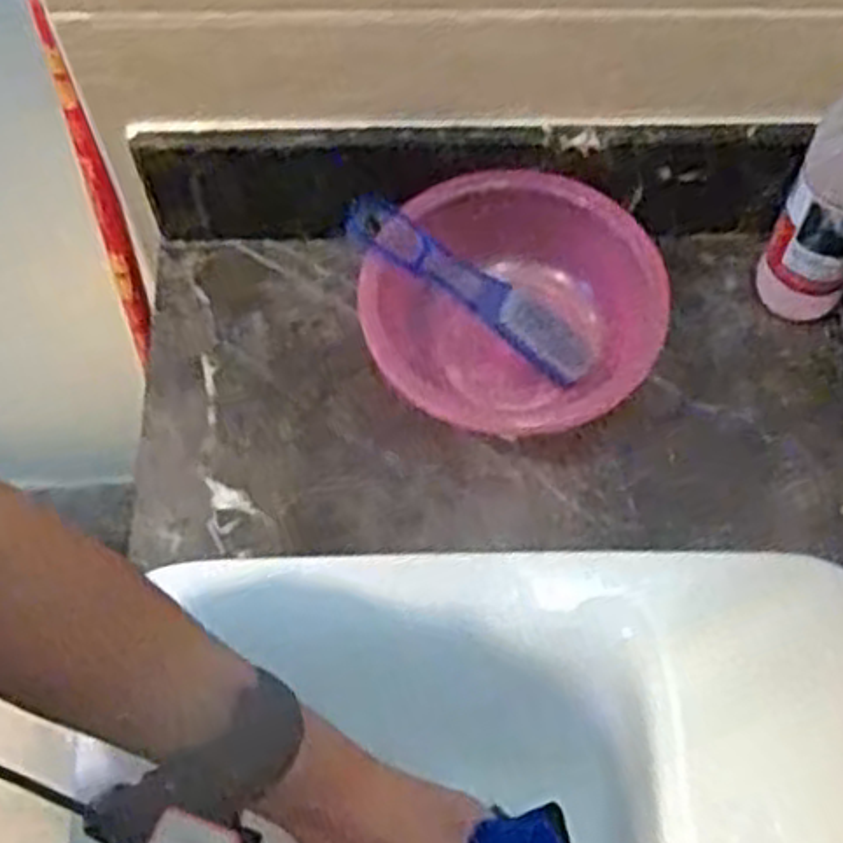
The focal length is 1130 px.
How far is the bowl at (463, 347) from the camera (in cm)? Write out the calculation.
Edges: (354, 301), (670, 301)
True span ≈ 21.4 cm
Apparent span = 670 - 354 = 316 px
Depth = focal length * true span / apparent span = 1130 * 21.4 / 316 = 76.5 cm
